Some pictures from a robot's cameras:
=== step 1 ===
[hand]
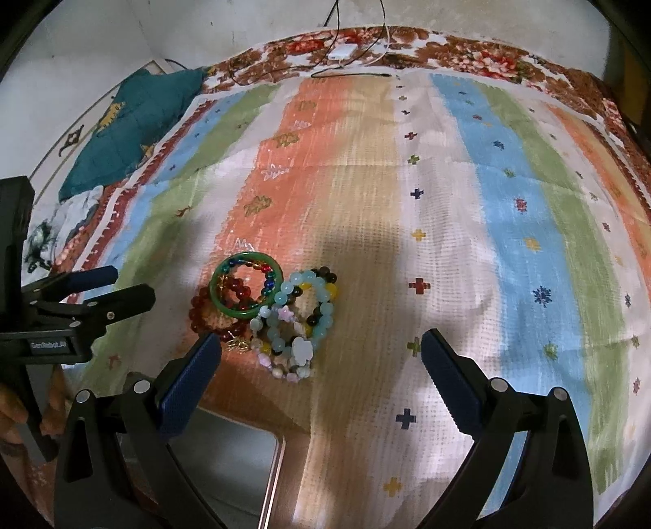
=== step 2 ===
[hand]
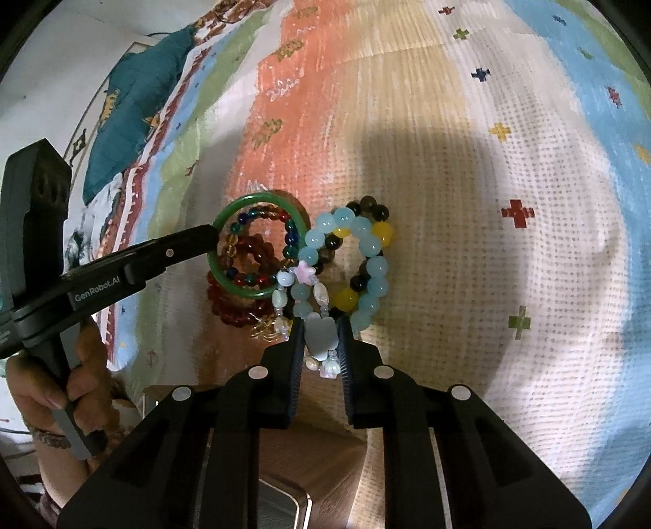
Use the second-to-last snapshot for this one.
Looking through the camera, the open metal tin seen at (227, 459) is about 103 millimetres away.
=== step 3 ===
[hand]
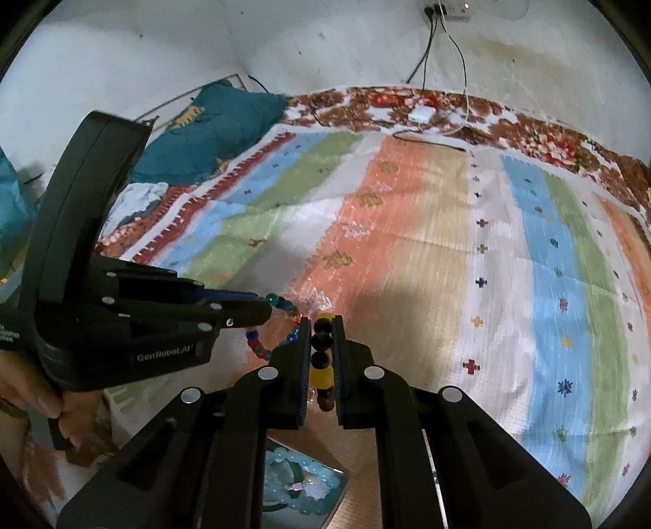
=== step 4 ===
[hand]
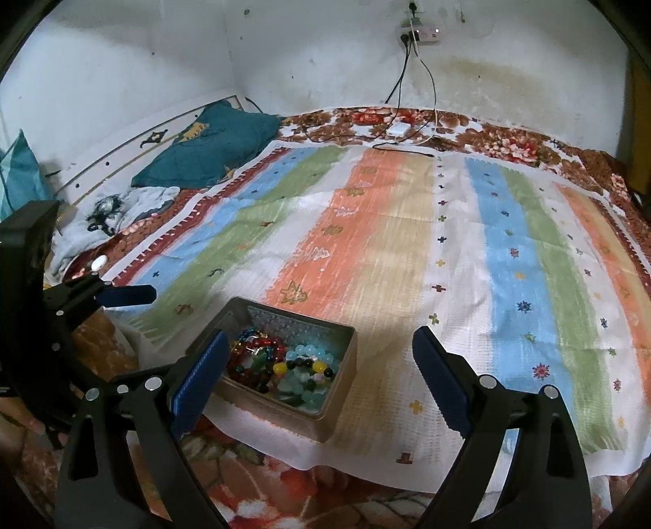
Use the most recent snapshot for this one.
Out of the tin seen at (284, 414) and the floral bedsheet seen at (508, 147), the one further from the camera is the floral bedsheet.
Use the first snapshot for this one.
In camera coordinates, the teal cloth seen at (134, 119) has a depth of 488 millimetres.
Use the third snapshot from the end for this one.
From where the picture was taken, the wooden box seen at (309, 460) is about 92 millimetres away.
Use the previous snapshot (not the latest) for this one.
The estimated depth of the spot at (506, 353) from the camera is 201 millimetres.
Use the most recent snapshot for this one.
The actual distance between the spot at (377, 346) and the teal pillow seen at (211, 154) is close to 778 millimetres.
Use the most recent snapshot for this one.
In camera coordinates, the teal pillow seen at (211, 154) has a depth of 713 millimetres.
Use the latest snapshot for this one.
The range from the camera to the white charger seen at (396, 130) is 830 millimetres.
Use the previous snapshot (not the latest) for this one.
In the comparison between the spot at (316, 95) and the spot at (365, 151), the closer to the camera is the spot at (365, 151).
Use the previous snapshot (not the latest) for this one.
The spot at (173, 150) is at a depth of 597 millimetres.
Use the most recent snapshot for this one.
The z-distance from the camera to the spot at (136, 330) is 276 millimetres.
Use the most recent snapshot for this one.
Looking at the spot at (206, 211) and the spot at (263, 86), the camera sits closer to the spot at (206, 211).
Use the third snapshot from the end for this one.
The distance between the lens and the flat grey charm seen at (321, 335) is 115 millimetres.
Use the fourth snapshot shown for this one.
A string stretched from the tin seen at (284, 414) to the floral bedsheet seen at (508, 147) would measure 1019 millimetres.
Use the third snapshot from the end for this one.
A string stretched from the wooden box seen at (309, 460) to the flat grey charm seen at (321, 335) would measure 63 millimetres.
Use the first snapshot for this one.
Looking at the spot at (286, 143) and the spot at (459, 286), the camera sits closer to the spot at (459, 286).
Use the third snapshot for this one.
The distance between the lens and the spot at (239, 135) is 664 millimetres.
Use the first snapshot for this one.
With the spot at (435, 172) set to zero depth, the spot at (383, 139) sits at 55 millimetres.
